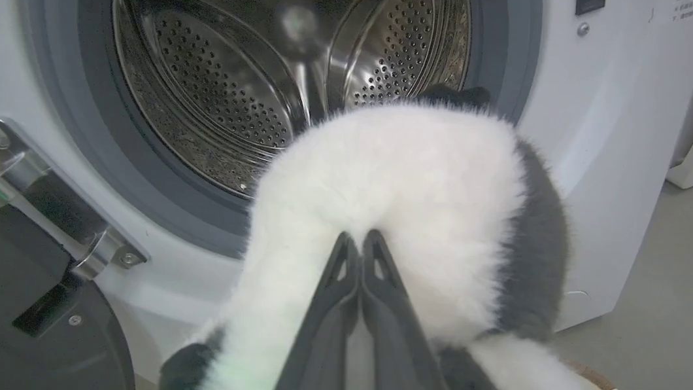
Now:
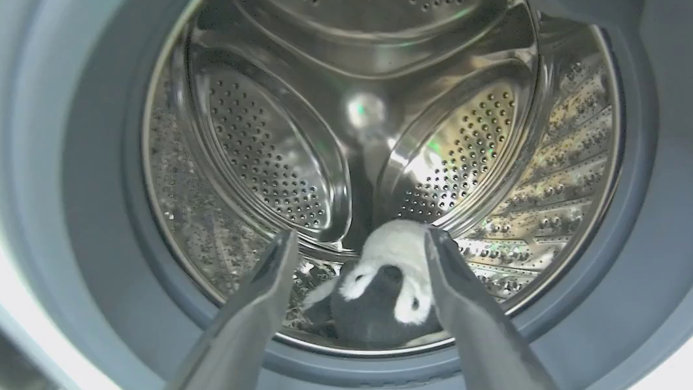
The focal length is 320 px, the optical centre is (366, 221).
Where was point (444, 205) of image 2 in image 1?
[390, 102]
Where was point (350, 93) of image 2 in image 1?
[281, 8]
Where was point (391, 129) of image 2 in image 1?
[325, 37]
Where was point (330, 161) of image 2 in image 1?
[281, 80]
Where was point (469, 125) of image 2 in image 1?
[395, 21]
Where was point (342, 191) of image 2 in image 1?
[297, 105]
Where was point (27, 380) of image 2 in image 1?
[82, 222]
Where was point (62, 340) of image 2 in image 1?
[101, 184]
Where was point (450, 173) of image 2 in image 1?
[389, 70]
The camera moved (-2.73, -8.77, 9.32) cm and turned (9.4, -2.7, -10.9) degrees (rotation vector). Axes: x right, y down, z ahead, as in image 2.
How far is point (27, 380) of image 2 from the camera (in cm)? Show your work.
Match in image 1: (82, 222)
Lens distortion: too large to triangulate
Depth by eye ≈ 16.7 cm
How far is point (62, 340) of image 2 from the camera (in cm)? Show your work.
Match in image 1: (101, 184)
Lens distortion: too large to triangulate
Depth by eye ≈ 16.2 cm
